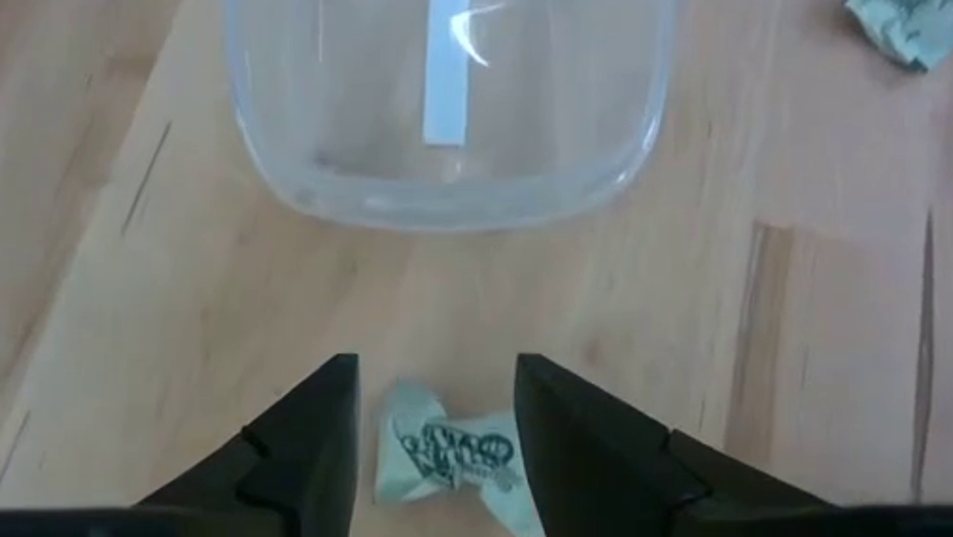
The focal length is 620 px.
distance from fingertips to the little packet seen at 449,460: 1.6 in.
